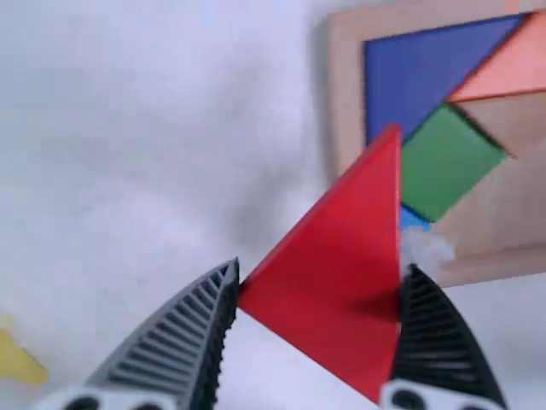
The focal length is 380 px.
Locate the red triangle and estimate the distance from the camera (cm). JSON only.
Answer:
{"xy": [341, 283], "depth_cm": 11.1}

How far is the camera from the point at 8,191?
0.16 metres

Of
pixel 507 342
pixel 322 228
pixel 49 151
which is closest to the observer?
pixel 322 228

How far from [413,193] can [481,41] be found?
57mm

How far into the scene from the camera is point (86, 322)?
20.0 centimetres

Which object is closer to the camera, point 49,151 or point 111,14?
point 111,14

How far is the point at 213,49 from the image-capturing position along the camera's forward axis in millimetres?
131

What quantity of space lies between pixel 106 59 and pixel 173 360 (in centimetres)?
10.4

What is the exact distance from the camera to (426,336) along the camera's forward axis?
94mm

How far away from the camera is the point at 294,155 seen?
151 millimetres

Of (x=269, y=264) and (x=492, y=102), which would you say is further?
(x=492, y=102)

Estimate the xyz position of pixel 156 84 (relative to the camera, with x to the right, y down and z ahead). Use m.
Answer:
(-0.041, -0.043, 0.138)

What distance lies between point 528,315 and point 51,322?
244 millimetres

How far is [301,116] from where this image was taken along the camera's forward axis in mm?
143

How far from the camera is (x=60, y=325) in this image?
202mm

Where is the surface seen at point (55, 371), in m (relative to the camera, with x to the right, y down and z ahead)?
(-0.125, 0.095, 0.222)

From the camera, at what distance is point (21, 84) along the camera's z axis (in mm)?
138

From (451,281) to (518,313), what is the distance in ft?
0.17
